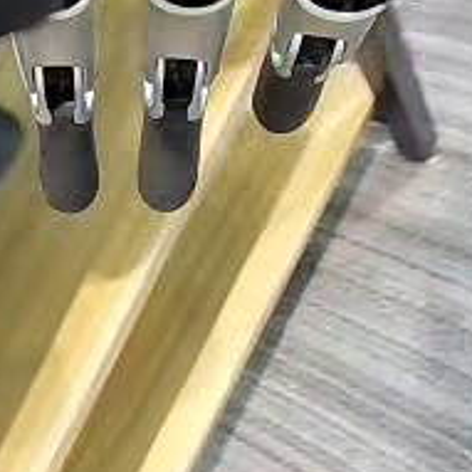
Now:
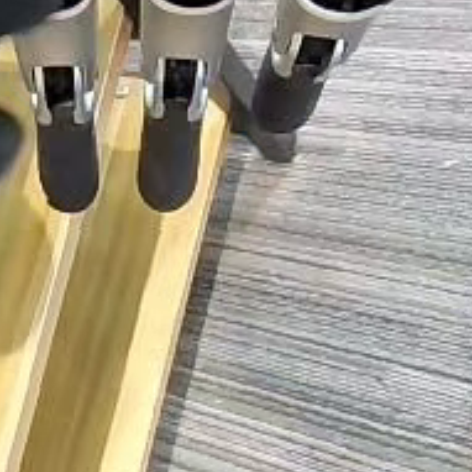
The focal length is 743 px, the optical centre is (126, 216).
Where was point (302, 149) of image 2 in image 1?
[441, 151]
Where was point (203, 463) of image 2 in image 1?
[265, 441]
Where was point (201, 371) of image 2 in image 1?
[283, 353]
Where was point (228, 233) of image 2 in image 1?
[342, 223]
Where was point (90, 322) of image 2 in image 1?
[185, 276]
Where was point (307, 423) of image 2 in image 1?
[382, 427]
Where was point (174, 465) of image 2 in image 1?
[235, 437]
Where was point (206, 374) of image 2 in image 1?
[287, 357]
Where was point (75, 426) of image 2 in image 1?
[149, 372]
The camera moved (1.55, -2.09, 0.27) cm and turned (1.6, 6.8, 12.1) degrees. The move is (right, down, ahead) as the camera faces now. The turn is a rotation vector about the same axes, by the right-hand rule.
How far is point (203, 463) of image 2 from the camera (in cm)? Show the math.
In image 1: (265, 441)
Lens distortion: small
With the camera's turn undone = (265, 441) rotated by (-1.6, -6.8, -12.1) degrees = (222, 435)
Parallax in y = 435 - 463 = -28 px
Pixels from centre = 435 - 216 = 219 px
Depth = (focal length × move down - pixels from centre × move ahead) / parallax = (743 × (-2.09) - 219 × 0.27) / (-28) = (-1552.87 - 59.13) / (-28) = -1612 / (-28) = 57.6 cm
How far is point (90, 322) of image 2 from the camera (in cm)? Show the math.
In image 1: (185, 276)
Lens distortion: small
With the camera's turn undone = (185, 276) rotated by (-1.6, -6.8, -12.1) degrees = (111, 292)
Parallax in y = 292 - 322 = -30 px
Pixels from centre = 292 - 216 = 76 px
Depth = (focal length × move down - pixels from centre × move ahead) / parallax = (743 × (-2.09) - 76 × 0.27) / (-30) = (-1552.87 - 20.52) / (-30) = -1573.39 / (-30) = 52.4 cm
